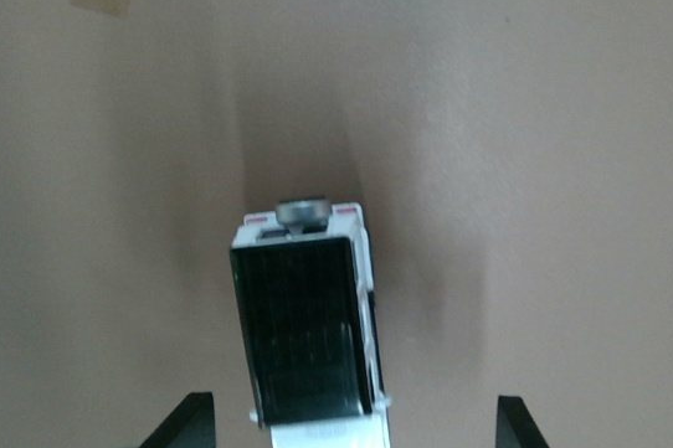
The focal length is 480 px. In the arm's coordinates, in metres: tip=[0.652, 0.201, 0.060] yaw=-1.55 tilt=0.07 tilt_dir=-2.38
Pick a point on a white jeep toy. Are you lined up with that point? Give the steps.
White jeep toy: pixel (311, 349)
Going straight down, the gripper lands at: (360, 384)
Offset right in the image ~ -0.018 m
Offset up in the image ~ 0.014 m
Image right, in the arm's axes = (cos(yaw), sin(yaw)) = (cos(-1.55), sin(-1.55)) = (0.021, -1.000)
Image up, in the arm's axes = (-sin(yaw), cos(yaw)) = (1.000, 0.021)
Move = offset right * image right + offset up * image up = -0.018 * (0.021, -1.000) + 0.014 * (1.000, 0.021) = (0.014, 0.018) m
Goal = tip + move = (0.652, 0.201) + (0.014, 0.018) = (0.666, 0.219) m
Distance to move = sqrt(0.014**2 + 0.018**2) = 0.023 m
Lined up (within 0.02 m)? 0.023 >= 0.02, so no
